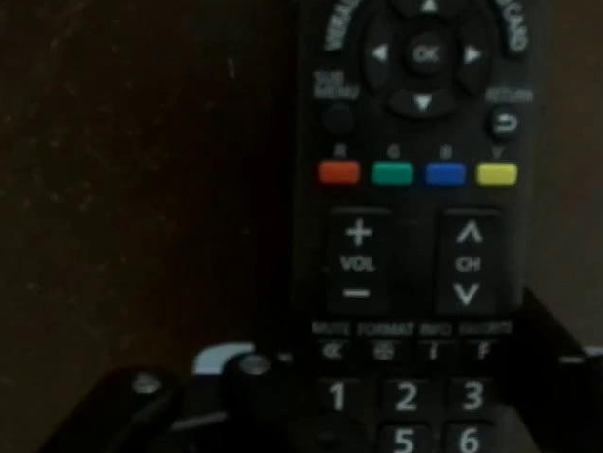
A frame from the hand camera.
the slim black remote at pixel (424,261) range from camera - 14.6 centimetres
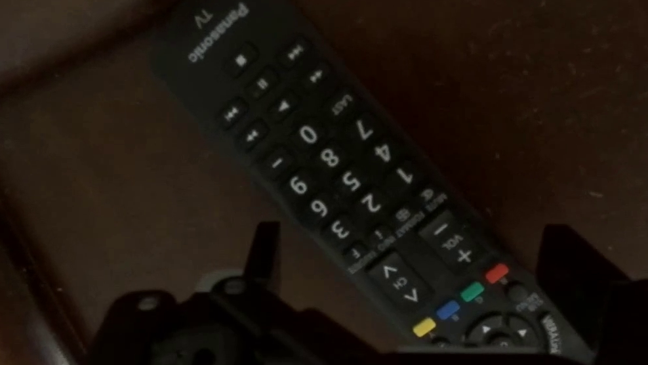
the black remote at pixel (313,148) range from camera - 16.1 centimetres
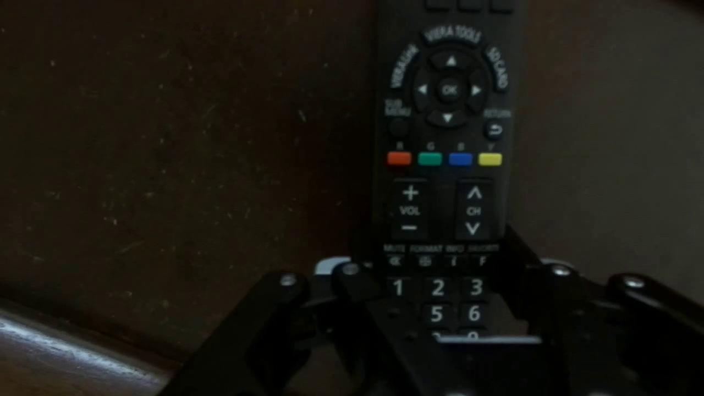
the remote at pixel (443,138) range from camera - 14.1 centimetres
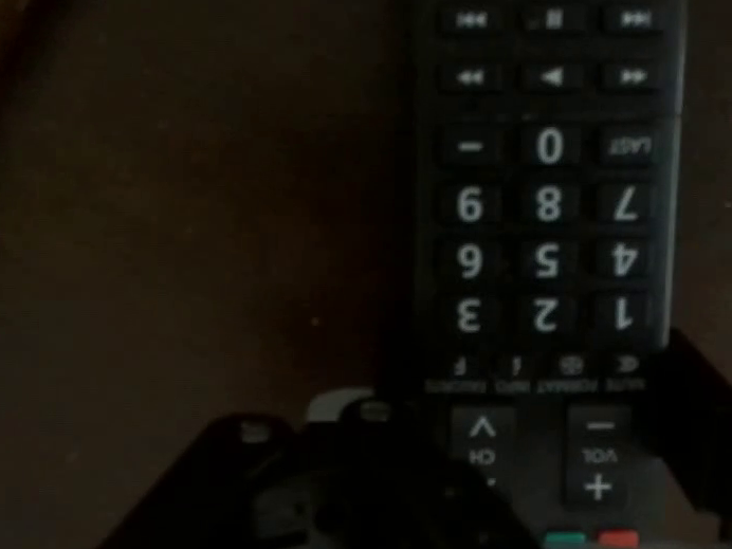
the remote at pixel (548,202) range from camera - 14.2 centimetres
